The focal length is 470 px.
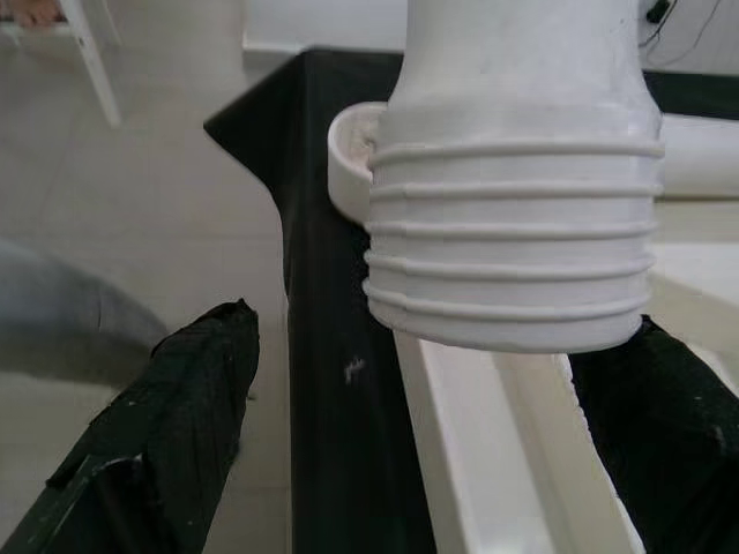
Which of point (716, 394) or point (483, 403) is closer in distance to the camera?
point (716, 394)

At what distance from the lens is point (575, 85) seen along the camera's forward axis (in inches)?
2.59

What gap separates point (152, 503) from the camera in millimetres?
62

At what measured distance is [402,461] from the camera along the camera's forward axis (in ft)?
0.59

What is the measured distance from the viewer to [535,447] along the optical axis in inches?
7.52

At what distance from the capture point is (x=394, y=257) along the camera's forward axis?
7.2 centimetres

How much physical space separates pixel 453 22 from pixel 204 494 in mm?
82

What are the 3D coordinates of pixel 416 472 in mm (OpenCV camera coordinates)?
(17, 76, 179)

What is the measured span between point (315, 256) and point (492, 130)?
17.4 centimetres

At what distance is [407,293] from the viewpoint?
0.07 meters

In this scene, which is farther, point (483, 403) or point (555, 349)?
point (483, 403)

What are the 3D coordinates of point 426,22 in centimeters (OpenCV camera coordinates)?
(0.9, -4.0, 7.4)

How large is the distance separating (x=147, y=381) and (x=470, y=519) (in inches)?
5.27

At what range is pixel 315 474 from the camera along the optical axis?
18.2cm

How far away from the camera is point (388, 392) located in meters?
0.20

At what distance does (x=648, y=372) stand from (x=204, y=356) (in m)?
0.07

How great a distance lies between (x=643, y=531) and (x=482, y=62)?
0.250ft

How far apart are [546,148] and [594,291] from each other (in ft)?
0.07

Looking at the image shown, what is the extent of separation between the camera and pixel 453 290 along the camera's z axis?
6.9cm

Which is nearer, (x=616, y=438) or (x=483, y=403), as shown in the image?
(x=616, y=438)

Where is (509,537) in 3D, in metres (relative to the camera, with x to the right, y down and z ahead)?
(0.047, 0.090, 0.159)
